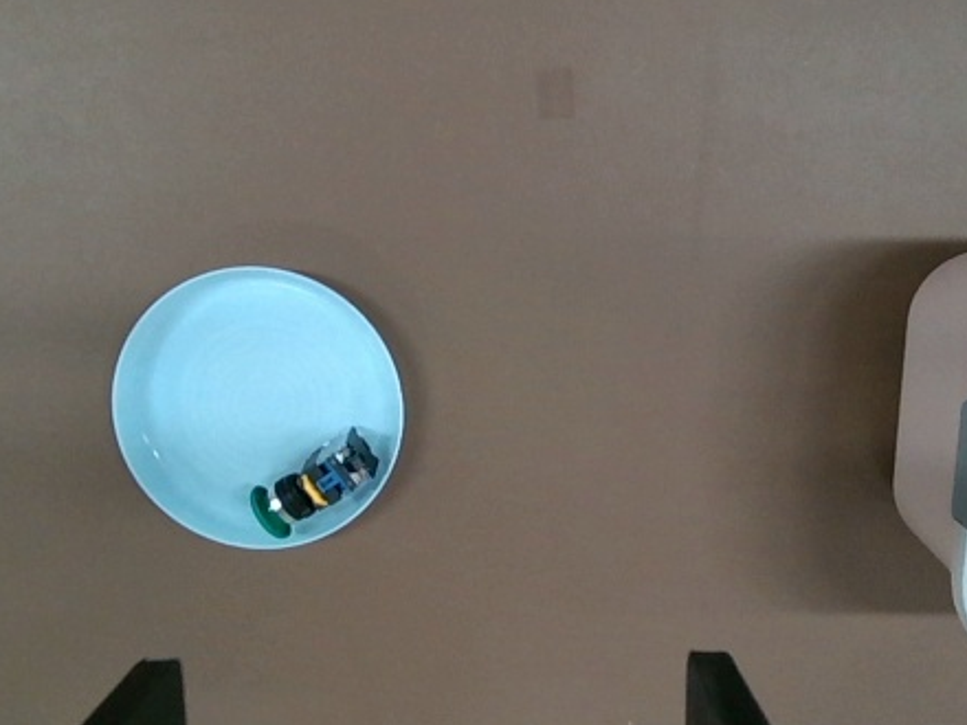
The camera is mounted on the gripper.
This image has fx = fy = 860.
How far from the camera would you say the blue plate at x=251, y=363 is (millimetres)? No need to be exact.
Around 553 mm.

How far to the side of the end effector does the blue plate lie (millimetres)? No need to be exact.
Something like 148 mm to the left.

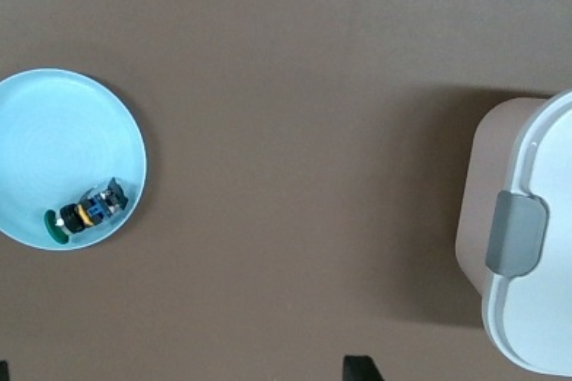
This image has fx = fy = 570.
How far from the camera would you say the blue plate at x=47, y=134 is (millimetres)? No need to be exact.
Around 573 mm.

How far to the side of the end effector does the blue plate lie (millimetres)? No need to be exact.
Something like 161 mm to the left.

